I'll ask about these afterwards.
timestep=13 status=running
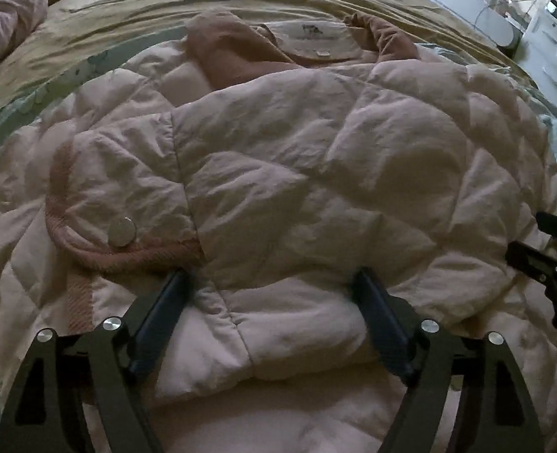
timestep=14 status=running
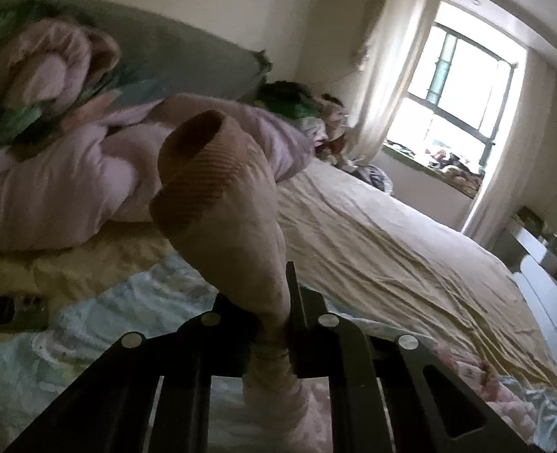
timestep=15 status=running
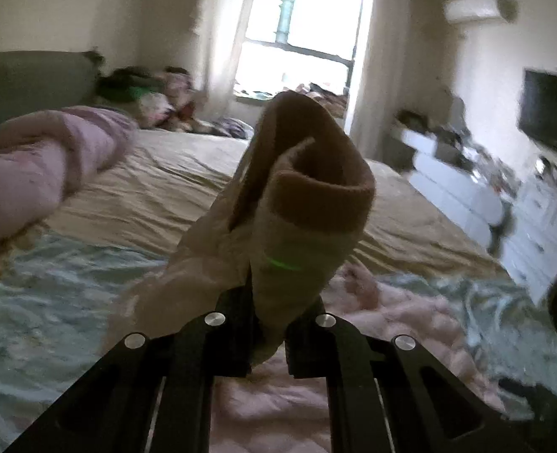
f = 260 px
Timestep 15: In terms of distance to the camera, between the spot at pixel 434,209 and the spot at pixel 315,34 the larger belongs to the spot at pixel 315,34.
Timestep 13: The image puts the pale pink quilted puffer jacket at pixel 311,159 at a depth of 0.110 m.
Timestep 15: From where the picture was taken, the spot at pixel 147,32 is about 1.894 m away.
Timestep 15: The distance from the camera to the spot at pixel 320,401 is 0.270 m.
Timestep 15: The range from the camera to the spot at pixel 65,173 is 0.603 m.
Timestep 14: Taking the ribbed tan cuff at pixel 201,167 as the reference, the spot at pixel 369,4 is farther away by 1.857 m.
